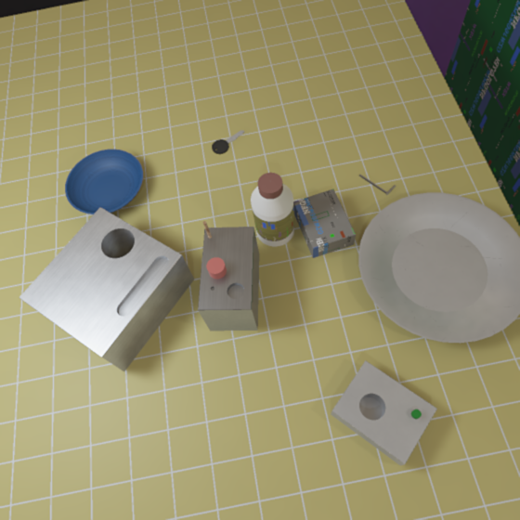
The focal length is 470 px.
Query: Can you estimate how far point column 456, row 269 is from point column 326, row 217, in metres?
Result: 0.179
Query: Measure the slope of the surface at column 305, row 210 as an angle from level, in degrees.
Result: 0
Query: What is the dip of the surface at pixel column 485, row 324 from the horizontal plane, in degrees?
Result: 27
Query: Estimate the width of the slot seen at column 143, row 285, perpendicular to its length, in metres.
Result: 0.019
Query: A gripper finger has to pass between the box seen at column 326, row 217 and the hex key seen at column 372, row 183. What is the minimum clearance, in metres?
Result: 0.057
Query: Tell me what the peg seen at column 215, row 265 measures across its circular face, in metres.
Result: 0.021
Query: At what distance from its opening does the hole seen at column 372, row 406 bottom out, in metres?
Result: 0.024
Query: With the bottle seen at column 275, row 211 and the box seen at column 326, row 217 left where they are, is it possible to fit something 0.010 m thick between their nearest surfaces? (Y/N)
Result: N
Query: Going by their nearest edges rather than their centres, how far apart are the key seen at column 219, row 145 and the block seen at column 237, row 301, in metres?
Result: 0.175
